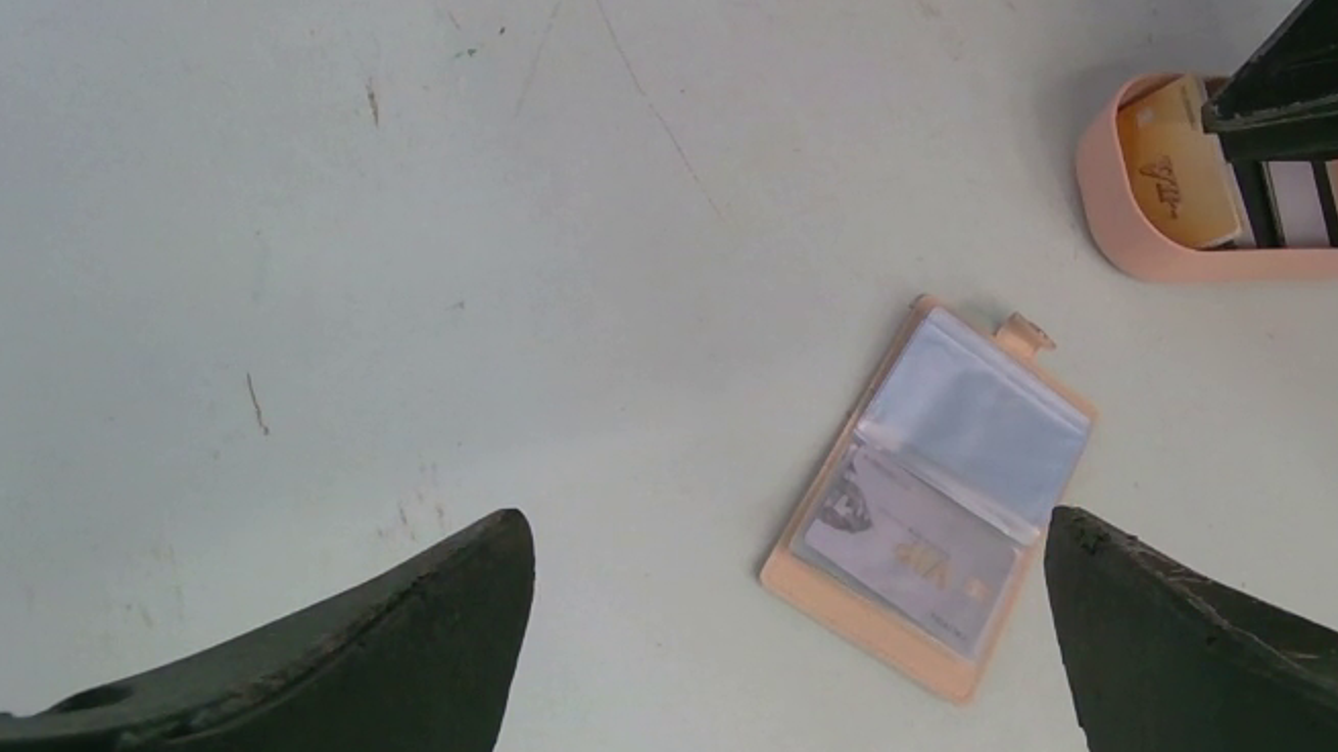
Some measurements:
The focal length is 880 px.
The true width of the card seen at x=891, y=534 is 5 cm.
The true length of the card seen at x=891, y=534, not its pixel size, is 9 cm.
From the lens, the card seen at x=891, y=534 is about 38 cm away.
